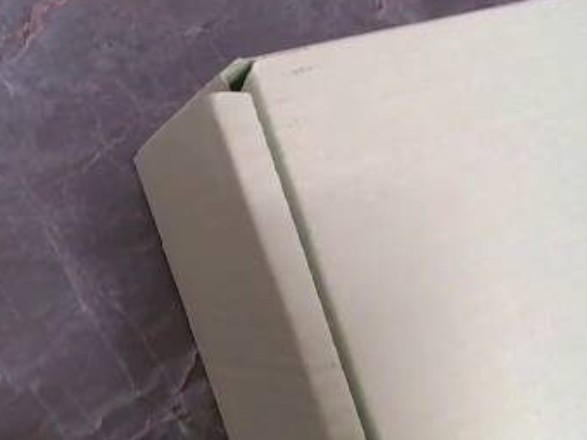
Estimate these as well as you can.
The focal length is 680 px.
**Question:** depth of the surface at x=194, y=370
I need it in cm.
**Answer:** Maybe 12.6 cm.

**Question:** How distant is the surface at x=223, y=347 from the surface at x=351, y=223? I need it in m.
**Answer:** About 0.034 m.

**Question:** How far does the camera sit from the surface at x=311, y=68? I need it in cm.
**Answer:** About 10.2 cm from the camera.

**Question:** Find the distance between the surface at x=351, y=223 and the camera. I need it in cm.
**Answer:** The depth is 10.0 cm.

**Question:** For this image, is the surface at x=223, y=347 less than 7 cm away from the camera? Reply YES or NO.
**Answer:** NO

